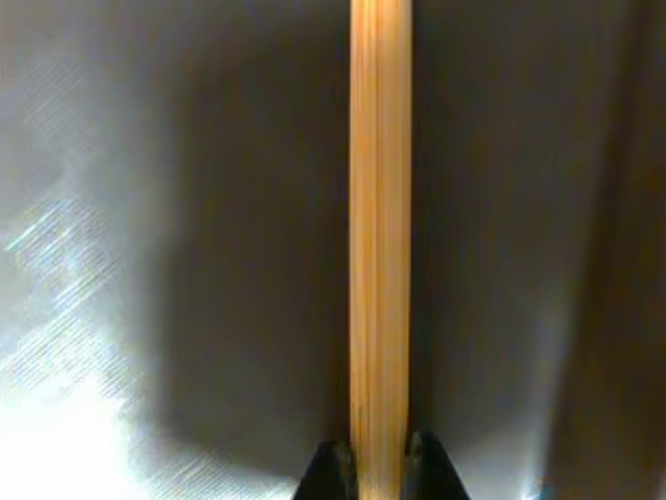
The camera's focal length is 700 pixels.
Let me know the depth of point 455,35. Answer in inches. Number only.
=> 3.4
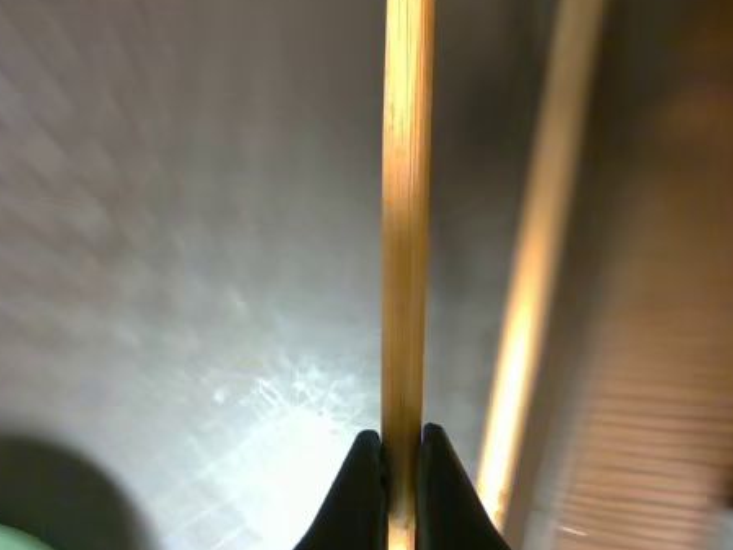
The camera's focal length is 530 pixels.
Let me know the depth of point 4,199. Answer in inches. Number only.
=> 7.4
